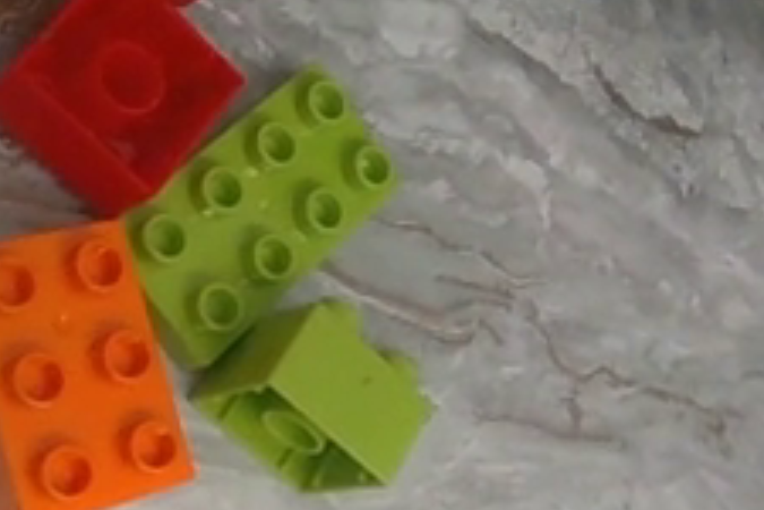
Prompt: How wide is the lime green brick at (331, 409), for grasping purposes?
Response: 3.7 cm

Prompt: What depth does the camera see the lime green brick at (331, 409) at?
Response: 24.1 cm

